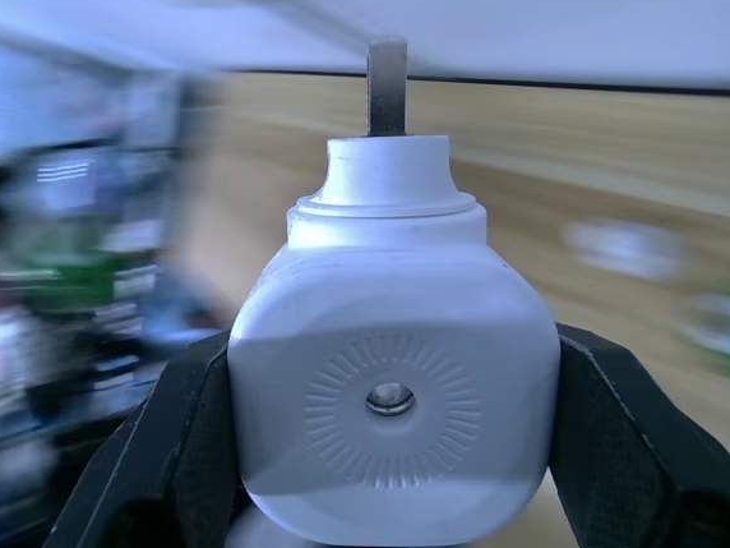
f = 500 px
Q: Report the depth value at the bottle @ (x=392, y=353). Answer in centimeters.
A: 7.9 cm.
Q: The length of the bottle @ (x=392, y=353) is what, in centimeters?
A: 9.2 cm.
Q: Do you know how wide the bottle @ (x=392, y=353) is, in centimeters?
A: 4.7 cm.
